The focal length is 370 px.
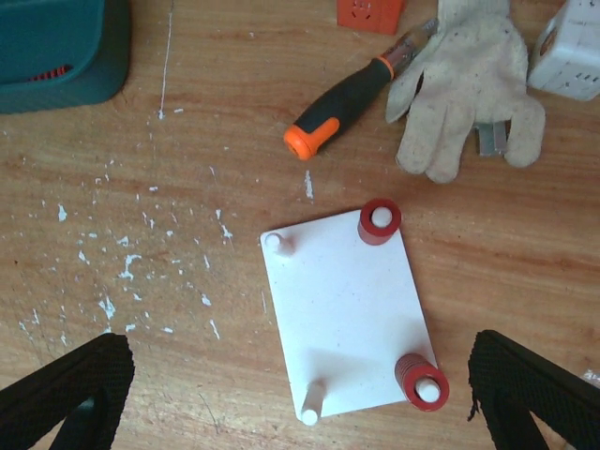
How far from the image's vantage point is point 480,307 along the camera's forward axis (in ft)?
1.012

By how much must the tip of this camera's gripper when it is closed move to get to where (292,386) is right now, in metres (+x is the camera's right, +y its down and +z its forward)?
(-0.004, 0.103, 0.205)

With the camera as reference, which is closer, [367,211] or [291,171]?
[367,211]

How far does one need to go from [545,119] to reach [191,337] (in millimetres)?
360

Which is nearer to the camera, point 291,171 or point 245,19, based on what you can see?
point 291,171

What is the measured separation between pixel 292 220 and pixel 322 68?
157mm

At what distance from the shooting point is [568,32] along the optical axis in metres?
0.282

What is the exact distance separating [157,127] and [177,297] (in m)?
0.174

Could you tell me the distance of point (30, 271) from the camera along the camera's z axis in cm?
36.3

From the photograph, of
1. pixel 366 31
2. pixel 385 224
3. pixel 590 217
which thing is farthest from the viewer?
pixel 366 31

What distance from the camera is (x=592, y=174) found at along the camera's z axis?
31.6cm

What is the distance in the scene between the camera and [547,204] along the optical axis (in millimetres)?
316

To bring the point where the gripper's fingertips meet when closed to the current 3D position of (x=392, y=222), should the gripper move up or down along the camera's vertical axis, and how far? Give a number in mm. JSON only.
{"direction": "up", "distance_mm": 33}

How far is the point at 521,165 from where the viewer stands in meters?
0.318

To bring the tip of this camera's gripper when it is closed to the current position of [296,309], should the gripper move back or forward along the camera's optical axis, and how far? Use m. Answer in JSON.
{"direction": "forward", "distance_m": 0.215}

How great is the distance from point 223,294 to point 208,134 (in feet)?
0.524

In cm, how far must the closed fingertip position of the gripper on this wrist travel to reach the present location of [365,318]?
22.0

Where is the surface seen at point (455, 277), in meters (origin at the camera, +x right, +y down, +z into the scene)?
(0.137, 0.047, 0.315)

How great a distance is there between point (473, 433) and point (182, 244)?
300 mm

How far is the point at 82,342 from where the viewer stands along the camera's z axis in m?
0.343

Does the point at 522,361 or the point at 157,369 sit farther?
the point at 157,369

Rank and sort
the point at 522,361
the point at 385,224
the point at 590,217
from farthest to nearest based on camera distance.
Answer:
the point at 590,217, the point at 385,224, the point at 522,361

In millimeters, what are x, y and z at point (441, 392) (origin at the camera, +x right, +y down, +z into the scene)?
(94, 111, 236)

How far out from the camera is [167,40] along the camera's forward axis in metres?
0.391

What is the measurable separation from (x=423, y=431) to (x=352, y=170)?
232 mm

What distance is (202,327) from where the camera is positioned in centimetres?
33.3

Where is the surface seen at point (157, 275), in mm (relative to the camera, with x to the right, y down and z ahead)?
(-133, 50, 347)
